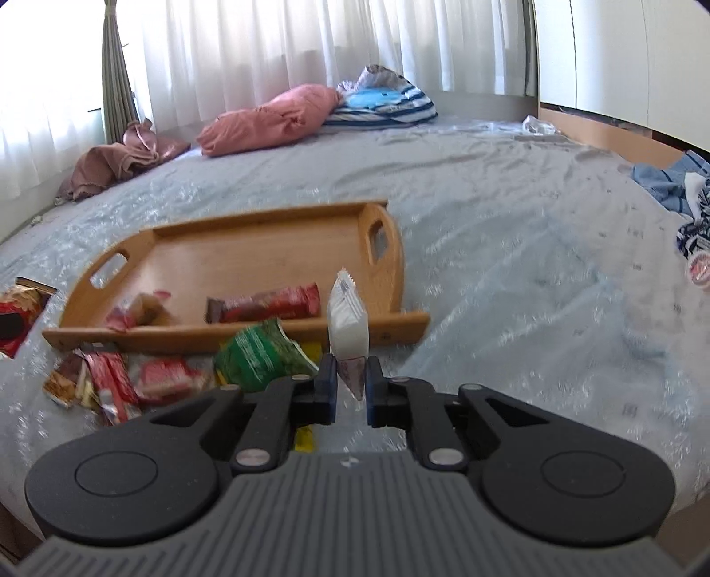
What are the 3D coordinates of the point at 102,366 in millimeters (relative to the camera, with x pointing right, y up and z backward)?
(-182, -61, -187)

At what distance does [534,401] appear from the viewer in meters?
0.168

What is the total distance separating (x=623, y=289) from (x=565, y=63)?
4.174 feet

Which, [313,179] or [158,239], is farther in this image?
[313,179]

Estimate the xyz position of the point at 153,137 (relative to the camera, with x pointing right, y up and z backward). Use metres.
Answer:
(-0.998, 0.733, -1.348)

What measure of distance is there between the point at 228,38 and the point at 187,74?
0.303 meters

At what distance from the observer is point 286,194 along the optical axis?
1.812ft

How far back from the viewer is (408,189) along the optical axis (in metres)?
0.535

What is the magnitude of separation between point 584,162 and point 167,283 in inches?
36.69

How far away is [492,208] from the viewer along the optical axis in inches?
17.22

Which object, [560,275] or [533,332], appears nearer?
[533,332]

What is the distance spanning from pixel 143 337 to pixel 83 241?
47.4 cm

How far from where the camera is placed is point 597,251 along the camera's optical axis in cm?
31.2

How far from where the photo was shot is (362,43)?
1349 mm

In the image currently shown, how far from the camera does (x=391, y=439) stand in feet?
0.546

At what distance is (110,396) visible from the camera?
167mm

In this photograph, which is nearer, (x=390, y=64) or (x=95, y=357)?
(x=95, y=357)

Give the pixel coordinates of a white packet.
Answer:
[349, 320]
